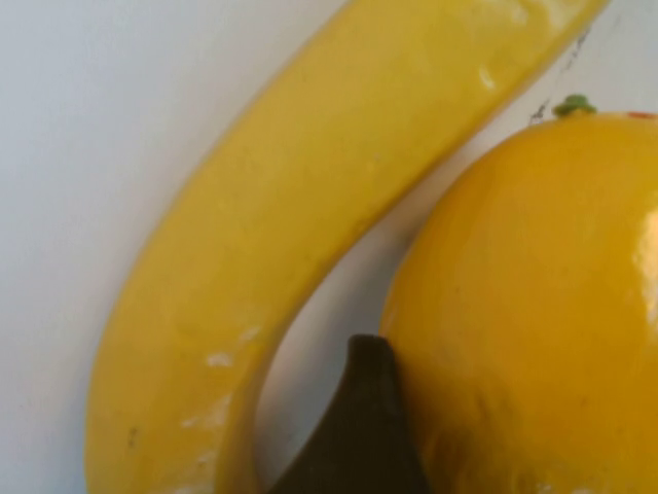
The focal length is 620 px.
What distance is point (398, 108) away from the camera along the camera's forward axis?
0.12 metres

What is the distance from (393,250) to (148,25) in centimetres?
7.9

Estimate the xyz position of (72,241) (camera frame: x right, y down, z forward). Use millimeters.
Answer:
(-66, -4, 163)

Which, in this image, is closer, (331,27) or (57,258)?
(331,27)

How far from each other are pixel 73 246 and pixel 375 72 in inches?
3.71

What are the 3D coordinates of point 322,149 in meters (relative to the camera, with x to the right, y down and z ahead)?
(-0.001, -0.020, 0.118)

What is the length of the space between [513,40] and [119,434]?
0.368 ft

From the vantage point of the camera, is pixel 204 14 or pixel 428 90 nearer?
pixel 428 90

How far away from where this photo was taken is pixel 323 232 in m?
0.12

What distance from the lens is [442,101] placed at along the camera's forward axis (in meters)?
0.12

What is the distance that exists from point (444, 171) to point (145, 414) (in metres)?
0.08

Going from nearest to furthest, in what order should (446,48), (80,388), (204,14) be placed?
(446,48), (204,14), (80,388)

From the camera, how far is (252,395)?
0.14 m

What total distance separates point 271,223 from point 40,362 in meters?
0.09

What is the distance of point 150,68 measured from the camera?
0.15 m

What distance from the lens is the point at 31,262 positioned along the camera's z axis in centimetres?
16.7

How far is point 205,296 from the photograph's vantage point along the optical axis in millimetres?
126

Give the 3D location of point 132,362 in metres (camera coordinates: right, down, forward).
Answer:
(-0.040, 0.023, 0.131)

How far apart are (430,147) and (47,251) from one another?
10.6 centimetres

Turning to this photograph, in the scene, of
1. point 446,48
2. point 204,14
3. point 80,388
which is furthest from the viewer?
point 80,388

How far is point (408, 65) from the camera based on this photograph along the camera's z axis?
4.49 inches

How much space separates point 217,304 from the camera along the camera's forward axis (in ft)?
0.41

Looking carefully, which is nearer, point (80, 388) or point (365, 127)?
point (365, 127)
